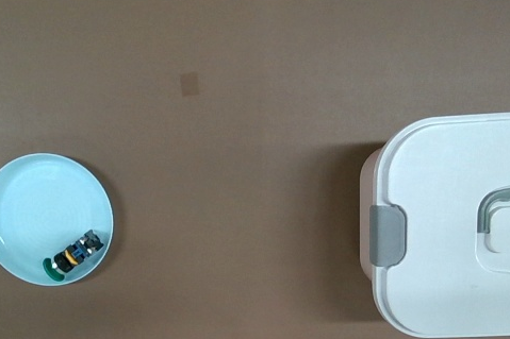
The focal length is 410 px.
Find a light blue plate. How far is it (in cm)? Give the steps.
Location: (42, 200)
Opposite edges: (46, 154), (46, 285)
Span in pixels = 285 − 154 = 131 px
Physical span ≈ 18.3 cm
Distance from the camera = focal length × physical span / span in pixels = 410 × 18.3 / 131 = 57.3 cm
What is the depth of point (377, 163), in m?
0.425
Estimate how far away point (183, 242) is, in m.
0.588
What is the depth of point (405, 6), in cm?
53.8
